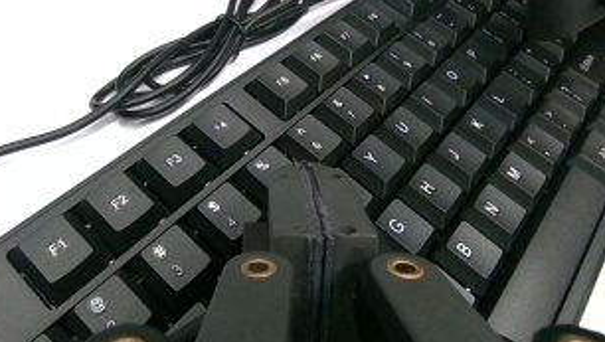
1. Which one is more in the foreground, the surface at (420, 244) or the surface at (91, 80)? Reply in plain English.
The closer one is the surface at (420, 244).
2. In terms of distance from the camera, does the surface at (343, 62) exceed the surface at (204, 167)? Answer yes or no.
yes
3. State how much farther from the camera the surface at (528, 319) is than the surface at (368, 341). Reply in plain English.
I'd say 51 millimetres.
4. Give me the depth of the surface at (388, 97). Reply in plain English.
Around 154 millimetres.
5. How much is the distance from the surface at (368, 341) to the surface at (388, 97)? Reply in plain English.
Approximately 100 millimetres.
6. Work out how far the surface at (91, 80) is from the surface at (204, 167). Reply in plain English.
72 millimetres
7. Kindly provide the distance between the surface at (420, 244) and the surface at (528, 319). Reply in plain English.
They're about 35 millimetres apart.
